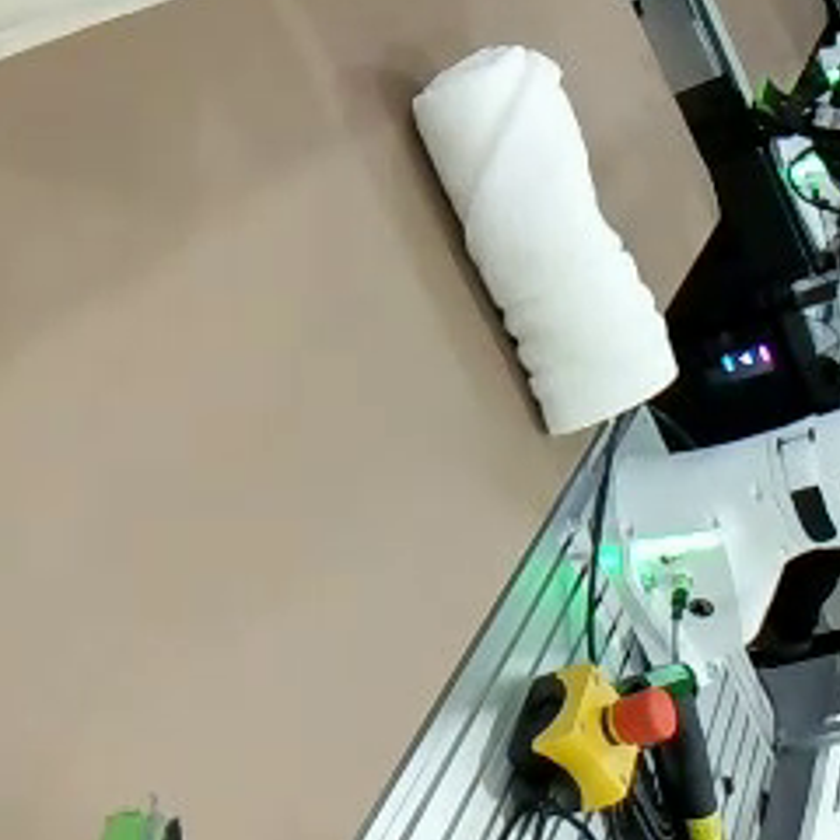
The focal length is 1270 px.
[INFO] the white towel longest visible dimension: 0.21 meters
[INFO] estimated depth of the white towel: 0.66 meters
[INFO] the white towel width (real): 0.07 meters
